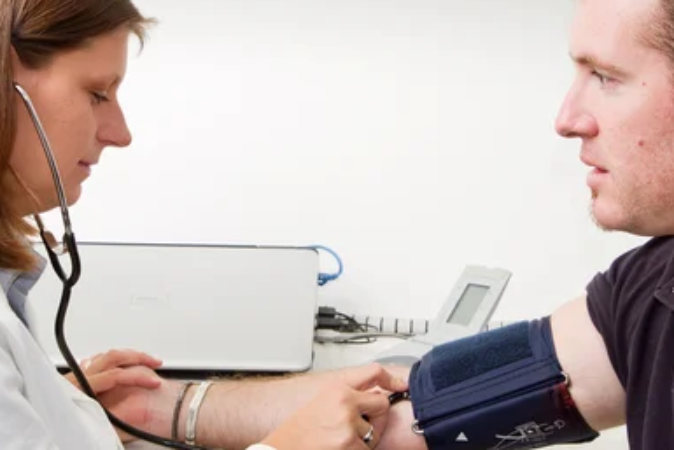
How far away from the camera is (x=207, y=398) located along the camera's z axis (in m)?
1.30

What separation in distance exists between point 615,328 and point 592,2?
343 mm

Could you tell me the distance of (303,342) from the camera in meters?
1.43

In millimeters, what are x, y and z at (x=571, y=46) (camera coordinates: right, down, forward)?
(227, -173, 1110)

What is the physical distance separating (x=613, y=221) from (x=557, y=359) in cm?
22

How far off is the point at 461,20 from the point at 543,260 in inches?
15.9

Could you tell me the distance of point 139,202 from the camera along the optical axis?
6.20ft

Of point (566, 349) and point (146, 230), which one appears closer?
point (566, 349)

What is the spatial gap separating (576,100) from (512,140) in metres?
0.71

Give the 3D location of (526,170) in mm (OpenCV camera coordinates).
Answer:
(301, -86, 1826)

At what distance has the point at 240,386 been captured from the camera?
1.33 meters

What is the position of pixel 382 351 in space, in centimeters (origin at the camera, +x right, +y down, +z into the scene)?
(6, 18, 161)

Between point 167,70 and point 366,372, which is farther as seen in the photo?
point 167,70

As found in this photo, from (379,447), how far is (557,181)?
745 millimetres

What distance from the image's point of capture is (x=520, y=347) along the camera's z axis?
1.28 m

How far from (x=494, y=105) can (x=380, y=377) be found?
0.64m

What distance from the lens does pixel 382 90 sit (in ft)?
5.98

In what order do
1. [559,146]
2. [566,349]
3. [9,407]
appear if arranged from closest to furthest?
[9,407]
[566,349]
[559,146]

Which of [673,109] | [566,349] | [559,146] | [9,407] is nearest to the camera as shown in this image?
[9,407]

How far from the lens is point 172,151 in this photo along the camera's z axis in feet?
6.13

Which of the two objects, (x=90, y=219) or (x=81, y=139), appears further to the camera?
(x=90, y=219)

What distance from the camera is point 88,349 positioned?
143cm

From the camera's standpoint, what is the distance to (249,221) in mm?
1876
